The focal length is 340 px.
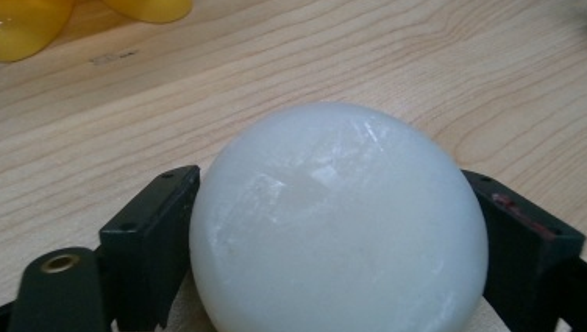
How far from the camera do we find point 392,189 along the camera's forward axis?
0.071 meters

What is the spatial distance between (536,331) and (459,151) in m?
0.069

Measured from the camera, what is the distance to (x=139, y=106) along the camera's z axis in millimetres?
125

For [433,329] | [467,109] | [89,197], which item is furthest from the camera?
[467,109]

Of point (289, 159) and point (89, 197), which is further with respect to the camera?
point (89, 197)

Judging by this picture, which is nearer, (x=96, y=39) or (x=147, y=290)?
(x=147, y=290)

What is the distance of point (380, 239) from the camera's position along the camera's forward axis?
0.218 feet

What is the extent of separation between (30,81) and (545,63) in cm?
21.5

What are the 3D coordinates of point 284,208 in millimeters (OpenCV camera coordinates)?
(-2, 9, 69)

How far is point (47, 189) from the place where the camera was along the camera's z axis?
106 mm

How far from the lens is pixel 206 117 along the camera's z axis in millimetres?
125

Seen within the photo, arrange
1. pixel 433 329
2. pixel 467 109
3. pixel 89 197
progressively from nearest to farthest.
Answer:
pixel 433 329
pixel 89 197
pixel 467 109

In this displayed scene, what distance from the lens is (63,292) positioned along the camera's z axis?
53 mm

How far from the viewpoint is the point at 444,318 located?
0.062 meters

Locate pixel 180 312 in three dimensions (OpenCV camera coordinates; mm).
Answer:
(-30, 39, 89)

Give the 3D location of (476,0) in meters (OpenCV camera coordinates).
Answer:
(0.092, -0.083, 0.171)

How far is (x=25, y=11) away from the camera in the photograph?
0.126 m

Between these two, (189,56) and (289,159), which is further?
(189,56)

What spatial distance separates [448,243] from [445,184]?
13 millimetres

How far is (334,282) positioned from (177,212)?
38mm

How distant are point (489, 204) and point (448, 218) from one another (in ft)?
0.050

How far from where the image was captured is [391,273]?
2.51 inches
